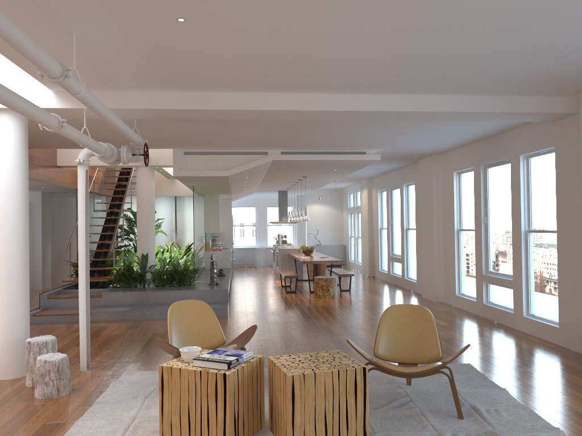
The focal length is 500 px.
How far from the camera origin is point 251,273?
15188 mm

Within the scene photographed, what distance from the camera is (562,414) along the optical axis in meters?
3.78

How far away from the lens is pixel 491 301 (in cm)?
762

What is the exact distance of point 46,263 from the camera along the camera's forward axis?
40.3 ft

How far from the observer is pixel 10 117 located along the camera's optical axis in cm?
492

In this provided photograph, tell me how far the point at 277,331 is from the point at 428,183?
14.6ft

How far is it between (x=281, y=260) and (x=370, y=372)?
846 centimetres

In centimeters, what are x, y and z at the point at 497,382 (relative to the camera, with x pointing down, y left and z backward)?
(149, -187, -455)

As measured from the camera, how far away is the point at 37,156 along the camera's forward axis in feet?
26.6

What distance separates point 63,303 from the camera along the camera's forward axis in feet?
27.4

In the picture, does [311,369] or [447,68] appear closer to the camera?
[311,369]

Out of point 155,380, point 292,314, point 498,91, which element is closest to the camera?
point 155,380

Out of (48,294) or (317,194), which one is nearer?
(48,294)

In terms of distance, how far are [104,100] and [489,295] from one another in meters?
6.04

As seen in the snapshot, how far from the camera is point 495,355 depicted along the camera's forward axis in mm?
5482

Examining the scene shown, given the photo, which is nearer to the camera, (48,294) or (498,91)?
(498,91)

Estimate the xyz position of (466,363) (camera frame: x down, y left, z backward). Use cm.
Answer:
(150, -181, -518)

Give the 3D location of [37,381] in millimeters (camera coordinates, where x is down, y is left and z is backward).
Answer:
(1412, 2181, -4341)

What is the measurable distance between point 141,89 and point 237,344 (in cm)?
262

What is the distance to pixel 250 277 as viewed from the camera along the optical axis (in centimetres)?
1404

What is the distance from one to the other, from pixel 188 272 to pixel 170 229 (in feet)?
14.4

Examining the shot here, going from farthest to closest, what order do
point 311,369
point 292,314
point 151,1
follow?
point 292,314 → point 311,369 → point 151,1

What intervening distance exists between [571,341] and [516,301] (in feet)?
3.74
